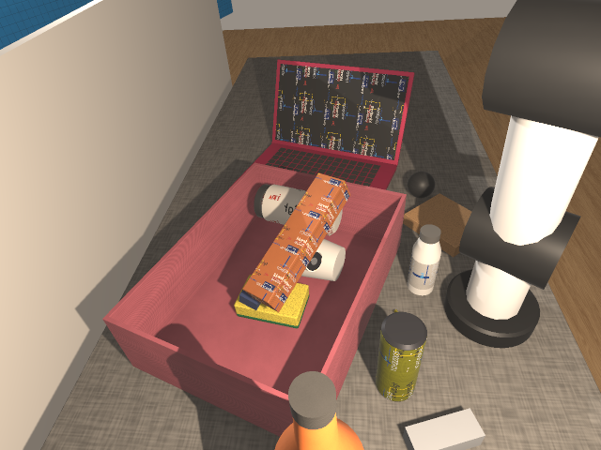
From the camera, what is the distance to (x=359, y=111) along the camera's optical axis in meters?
0.950

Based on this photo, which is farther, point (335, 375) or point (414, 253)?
point (414, 253)

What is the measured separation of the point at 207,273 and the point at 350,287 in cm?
25.6

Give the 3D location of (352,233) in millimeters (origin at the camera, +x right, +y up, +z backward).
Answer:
(102, -18, -797)

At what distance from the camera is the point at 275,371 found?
1.930 ft

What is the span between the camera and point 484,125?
2.659m

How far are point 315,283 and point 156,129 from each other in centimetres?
61.5

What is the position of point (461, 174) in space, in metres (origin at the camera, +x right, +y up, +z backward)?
(0.367, 0.114, -0.925)

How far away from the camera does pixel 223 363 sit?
0.604 m

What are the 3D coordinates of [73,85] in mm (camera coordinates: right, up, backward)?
(-402, 247, -720)

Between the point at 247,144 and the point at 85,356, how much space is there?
0.627 meters

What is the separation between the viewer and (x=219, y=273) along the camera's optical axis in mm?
742

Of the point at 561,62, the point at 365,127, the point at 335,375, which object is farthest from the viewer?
the point at 365,127

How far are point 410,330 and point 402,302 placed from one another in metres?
0.199

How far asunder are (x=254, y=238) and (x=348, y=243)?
185 millimetres

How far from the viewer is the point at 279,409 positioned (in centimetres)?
46.2

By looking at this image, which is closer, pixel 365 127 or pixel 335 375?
pixel 335 375

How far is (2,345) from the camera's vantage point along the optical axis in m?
0.575

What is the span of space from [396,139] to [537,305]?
47.5 centimetres

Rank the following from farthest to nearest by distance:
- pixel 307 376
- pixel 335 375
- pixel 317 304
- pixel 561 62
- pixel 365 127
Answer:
pixel 365 127 > pixel 317 304 > pixel 335 375 > pixel 561 62 > pixel 307 376

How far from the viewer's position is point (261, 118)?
1.206 meters

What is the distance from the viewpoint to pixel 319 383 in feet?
0.845
